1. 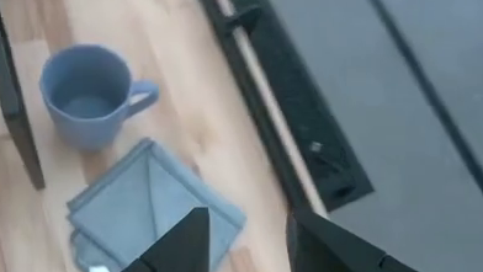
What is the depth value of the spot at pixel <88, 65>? I'd say 16.4 inches.
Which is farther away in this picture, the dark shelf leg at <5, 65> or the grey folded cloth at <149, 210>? My answer is the grey folded cloth.
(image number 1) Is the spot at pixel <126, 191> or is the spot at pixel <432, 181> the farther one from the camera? The spot at pixel <432, 181> is deeper.
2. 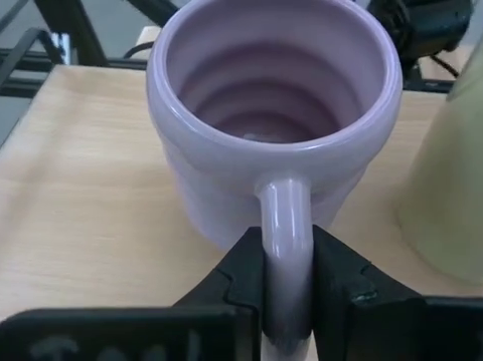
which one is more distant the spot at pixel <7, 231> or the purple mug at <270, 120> The spot at pixel <7, 231> is further.
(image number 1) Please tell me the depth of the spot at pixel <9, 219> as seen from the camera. Approximately 15.7 inches.
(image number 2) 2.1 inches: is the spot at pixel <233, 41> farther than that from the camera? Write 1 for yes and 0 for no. 1
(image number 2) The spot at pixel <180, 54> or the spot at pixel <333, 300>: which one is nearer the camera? The spot at pixel <333, 300>, I think.
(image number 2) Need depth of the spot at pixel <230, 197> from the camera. About 4.0 inches from the camera.
